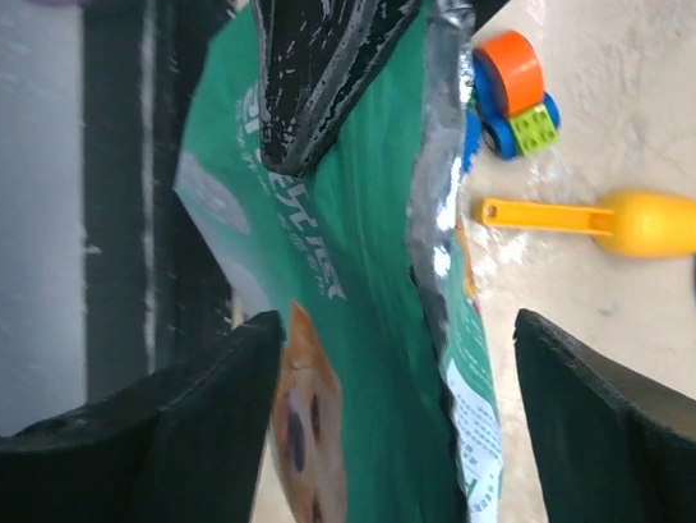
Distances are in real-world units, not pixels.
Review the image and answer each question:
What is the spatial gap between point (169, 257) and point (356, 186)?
37.5 centimetres

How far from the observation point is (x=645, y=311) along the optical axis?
494mm

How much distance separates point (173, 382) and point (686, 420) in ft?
0.258

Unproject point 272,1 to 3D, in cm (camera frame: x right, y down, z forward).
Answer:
(-1.5, -5.2, 11.1)

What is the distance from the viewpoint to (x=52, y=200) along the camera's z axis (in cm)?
44.3

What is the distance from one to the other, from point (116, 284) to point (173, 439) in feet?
1.370

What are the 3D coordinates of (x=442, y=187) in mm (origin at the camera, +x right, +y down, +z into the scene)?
(16, -12, 92)

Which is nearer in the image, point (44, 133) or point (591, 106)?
point (44, 133)

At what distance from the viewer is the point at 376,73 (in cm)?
10.4

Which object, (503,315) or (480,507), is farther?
(503,315)

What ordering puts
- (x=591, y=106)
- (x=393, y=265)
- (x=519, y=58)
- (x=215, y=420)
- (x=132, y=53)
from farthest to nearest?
1. (x=591, y=106)
2. (x=132, y=53)
3. (x=519, y=58)
4. (x=393, y=265)
5. (x=215, y=420)

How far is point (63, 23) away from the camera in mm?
425

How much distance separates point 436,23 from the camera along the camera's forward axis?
94 millimetres

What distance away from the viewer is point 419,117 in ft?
0.319

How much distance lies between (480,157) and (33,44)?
0.354 m

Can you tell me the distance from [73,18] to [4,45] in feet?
0.174

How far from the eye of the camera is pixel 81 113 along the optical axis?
435 millimetres

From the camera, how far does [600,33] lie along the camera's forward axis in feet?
1.496

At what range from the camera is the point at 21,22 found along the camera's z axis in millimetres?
424

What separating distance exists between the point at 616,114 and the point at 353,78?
44.4cm

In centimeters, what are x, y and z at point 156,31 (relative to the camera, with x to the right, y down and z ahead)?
(-14.4, -17.5, 43.1)

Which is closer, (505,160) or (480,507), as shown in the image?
(480,507)

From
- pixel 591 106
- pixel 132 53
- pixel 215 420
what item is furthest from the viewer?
pixel 591 106
